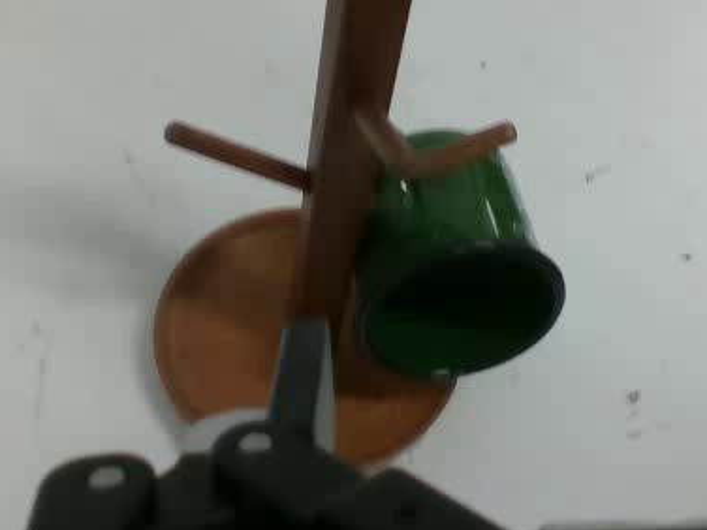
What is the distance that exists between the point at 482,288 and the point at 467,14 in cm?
26.5

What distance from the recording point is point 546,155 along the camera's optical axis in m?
0.67

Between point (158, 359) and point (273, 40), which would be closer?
point (158, 359)

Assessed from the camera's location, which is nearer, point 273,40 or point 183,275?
point 183,275

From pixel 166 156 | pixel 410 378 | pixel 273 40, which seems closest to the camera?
pixel 410 378

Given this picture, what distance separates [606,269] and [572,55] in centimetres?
16.4

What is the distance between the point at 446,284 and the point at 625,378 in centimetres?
12.5

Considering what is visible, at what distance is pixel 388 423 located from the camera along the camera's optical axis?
1.733 ft

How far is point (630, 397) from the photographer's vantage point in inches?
22.88

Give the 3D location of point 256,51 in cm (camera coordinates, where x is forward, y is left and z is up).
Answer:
(67.5, 5.8, 12.8)

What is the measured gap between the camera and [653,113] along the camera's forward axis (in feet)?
2.29

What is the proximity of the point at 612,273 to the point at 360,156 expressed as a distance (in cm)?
25.2

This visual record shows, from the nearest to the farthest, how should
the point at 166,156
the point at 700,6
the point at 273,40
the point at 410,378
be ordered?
the point at 410,378, the point at 166,156, the point at 273,40, the point at 700,6

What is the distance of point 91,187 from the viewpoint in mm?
602

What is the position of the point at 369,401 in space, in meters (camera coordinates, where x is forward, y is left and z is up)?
(0.533, -0.008, -0.064)

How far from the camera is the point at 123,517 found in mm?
123

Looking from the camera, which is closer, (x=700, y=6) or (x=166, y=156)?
(x=166, y=156)

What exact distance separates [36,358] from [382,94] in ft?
0.80

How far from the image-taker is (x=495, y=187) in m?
0.47

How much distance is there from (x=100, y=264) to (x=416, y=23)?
26.1cm

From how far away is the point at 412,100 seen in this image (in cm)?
67.3

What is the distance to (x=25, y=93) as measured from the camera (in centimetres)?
63.1

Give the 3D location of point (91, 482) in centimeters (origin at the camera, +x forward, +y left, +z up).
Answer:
(13.1, 2.9, -2.4)
